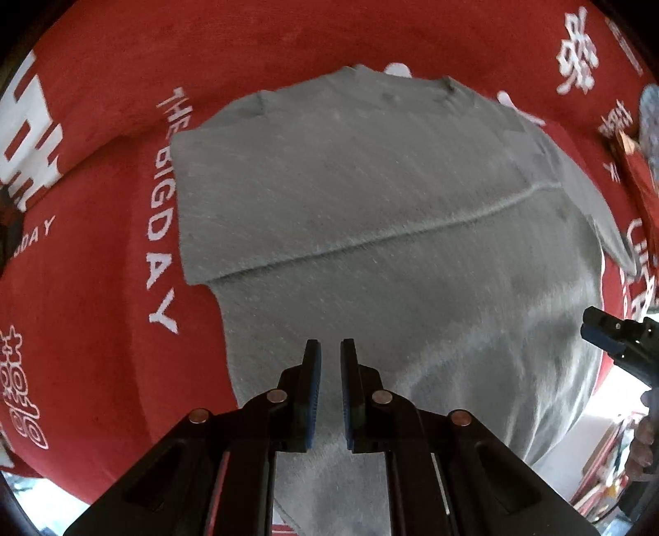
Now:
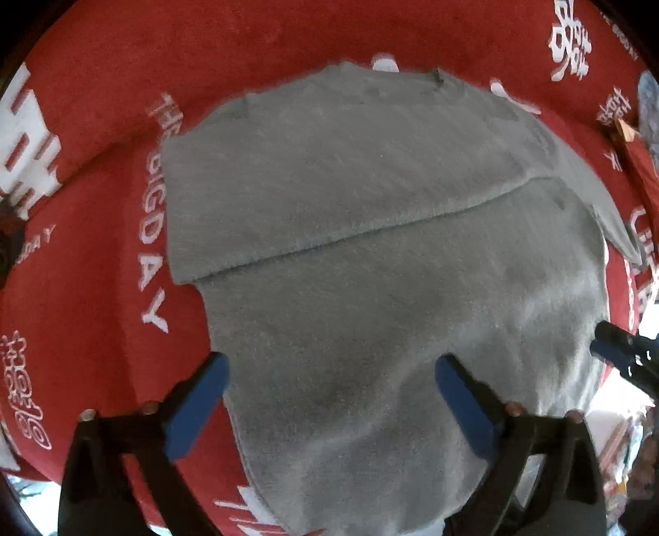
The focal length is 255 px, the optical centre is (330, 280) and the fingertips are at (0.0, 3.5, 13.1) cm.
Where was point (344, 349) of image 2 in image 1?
[361, 355]
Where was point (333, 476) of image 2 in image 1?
[344, 479]
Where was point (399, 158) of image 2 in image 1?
[415, 167]
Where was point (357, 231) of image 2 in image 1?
[375, 238]
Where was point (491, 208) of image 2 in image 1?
[500, 219]
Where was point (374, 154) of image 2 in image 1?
[391, 163]
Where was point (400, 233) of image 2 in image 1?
[416, 243]
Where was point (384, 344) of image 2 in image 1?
[400, 350]
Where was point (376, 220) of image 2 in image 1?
[394, 229]
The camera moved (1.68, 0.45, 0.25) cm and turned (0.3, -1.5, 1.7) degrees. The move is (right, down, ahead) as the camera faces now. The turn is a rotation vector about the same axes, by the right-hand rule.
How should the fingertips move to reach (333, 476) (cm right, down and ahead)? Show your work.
Match in image 1: (344, 479)
Lens distortion: too large to triangulate
Depth by eye ≈ 13.6 cm
Right of the camera ≈ 0.2 cm
Down from the camera ≈ 13.3 cm
Offset = (right, down, depth) - fingertips = (0.2, 13.3, 13.6) - (0.0, 3.5, 13.1) = (0.2, 9.8, 0.5) cm
Would the fingertips close on that exact spot? no
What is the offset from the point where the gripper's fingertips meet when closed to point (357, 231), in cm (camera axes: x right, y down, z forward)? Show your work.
Match in image 1: (375, 238)
Lens distortion: small
Corrected for the turn = (375, 238) rotated by (-0.3, 1.5, -1.7) degrees = (381, 238)
Parallax in x = 381 - 357 = 24 px
Pixels from centre = 381 - 330 = 51 px
Depth = (focal length * move right - pixels from centre * move ahead) / parallax = (255 * 1.68 - 51 * 0.25) / 24 = (428.4 - 12.75) / 24 = 415.65 / 24 = 17.3 cm
Right of the camera = (x - centre x) * depth / focal length = (357 - 330) * 17.3 / 255 = 1.8 cm
Down from the camera = (y - centre y) * depth / focal length = (231 - 280) * 17.3 / 255 = -3.3 cm
Offset = (right, down, depth) - fingertips = (1.8, -3.3, 17.3) - (0.0, 3.5, 13.1) = (1.8, -6.8, 4.2) cm
Would the fingertips close on that exact spot? no
